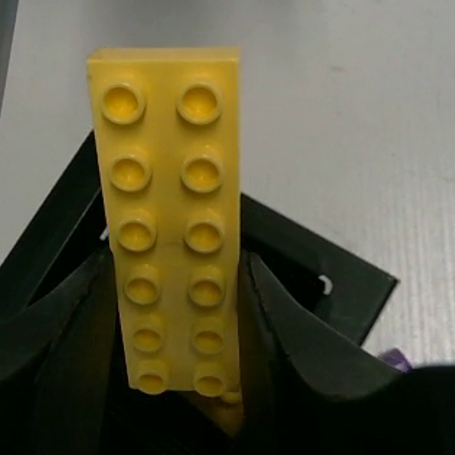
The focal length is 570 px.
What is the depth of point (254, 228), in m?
0.17
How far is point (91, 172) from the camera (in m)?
0.18
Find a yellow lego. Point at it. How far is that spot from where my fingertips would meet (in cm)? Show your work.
Where the fingertips would meet: pixel (178, 266), depth: about 14.9 cm
Yellow lego: pixel (165, 102), depth: about 12.2 cm
Forward = object depth - fingertip depth = 12.2 - 14.9 = -2.7 cm
Right of the fingertips: about -0.2 cm
Down from the fingertips: about -3.8 cm
Total distance = sqrt(forward^2 + right^2 + down^2) = sqrt((-2.7)^2 + (-0.2)^2 + (-3.8)^2) = 4.7 cm
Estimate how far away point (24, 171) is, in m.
0.34
